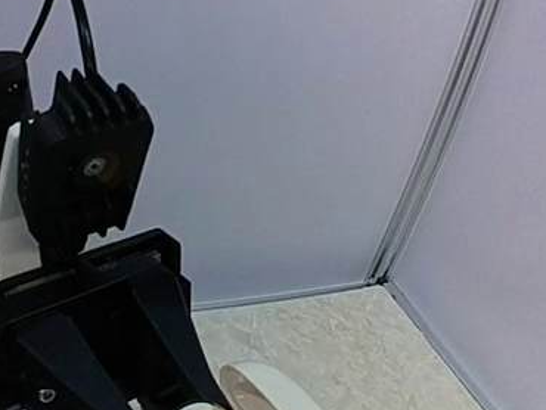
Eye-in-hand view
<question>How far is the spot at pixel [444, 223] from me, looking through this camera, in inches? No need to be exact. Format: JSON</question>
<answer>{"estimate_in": 31}</answer>
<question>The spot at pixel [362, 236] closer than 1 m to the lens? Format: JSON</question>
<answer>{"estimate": true}</answer>
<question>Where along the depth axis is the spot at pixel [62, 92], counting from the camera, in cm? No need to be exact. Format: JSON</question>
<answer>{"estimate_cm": 13}</answer>
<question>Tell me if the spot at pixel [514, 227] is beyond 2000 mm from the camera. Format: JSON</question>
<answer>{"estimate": false}</answer>
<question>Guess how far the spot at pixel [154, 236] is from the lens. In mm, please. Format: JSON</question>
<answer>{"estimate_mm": 211}</answer>
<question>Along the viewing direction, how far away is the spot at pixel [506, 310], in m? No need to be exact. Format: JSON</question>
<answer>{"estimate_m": 0.69}</answer>
